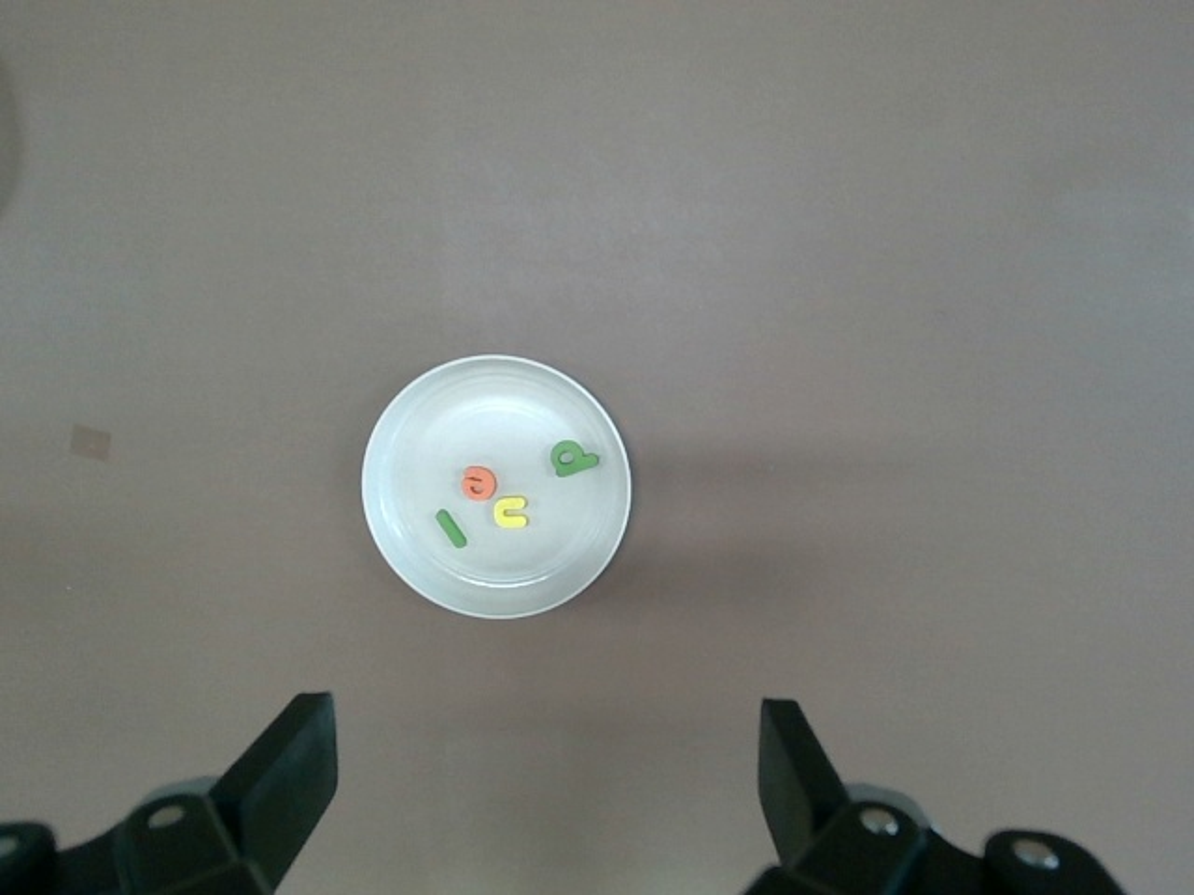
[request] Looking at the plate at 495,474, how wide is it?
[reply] 198mm
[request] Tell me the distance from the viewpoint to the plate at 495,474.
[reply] 550mm
